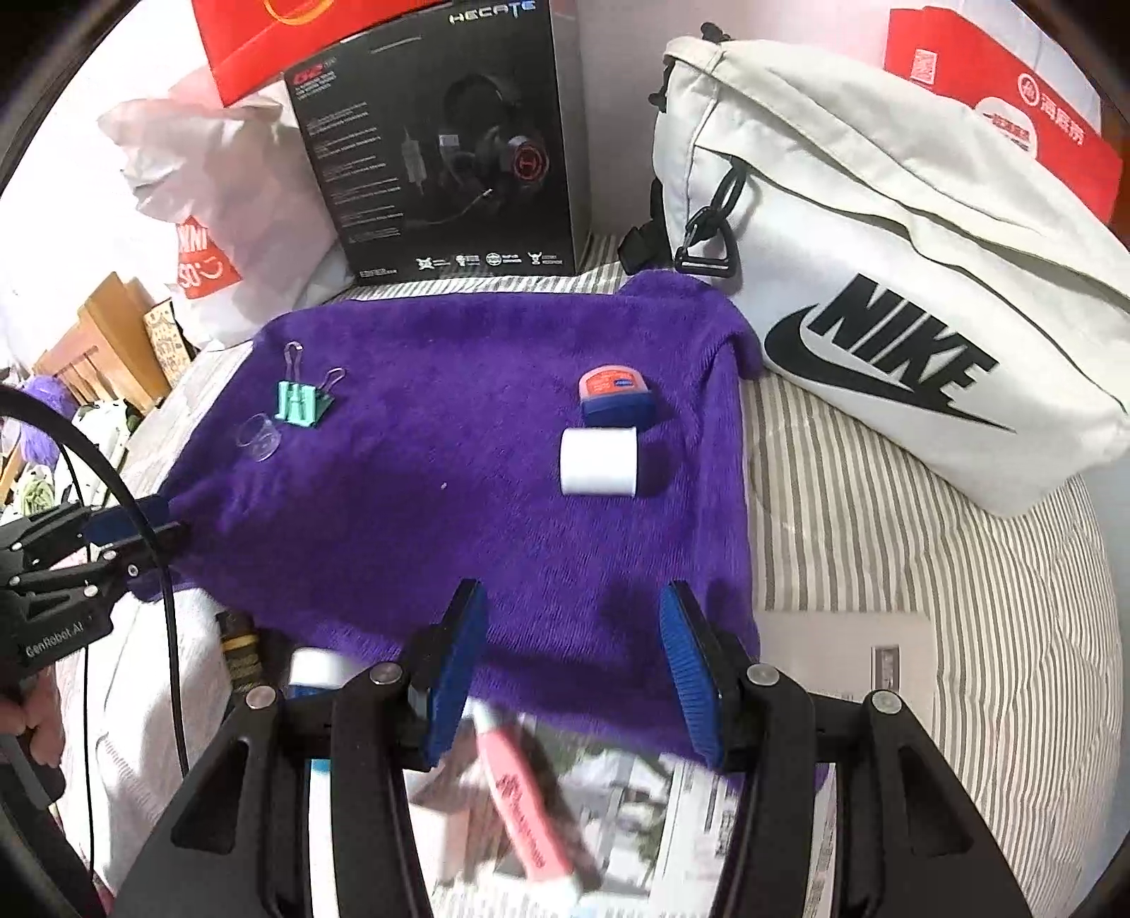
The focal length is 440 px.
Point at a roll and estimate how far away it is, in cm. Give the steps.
Position in the image: (601, 463)
Opposite edges: (559, 461), (636, 463)
Apparent size = √((636 − 559)² + (463 − 461)²) = 77 px
Physical size ≈ 3.2 cm
Depth = focal length × physical size ÷ apparent size = 440 × 3.2 ÷ 77 = 18.3 cm
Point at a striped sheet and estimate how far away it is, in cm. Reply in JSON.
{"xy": [883, 530], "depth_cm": 17.6}
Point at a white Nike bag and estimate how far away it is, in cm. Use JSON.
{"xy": [883, 283], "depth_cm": 14.1}
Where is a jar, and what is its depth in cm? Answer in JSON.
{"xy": [616, 396], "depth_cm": 19.9}
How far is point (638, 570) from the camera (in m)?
0.17
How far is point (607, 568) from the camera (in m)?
0.17
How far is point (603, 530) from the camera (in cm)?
18.5
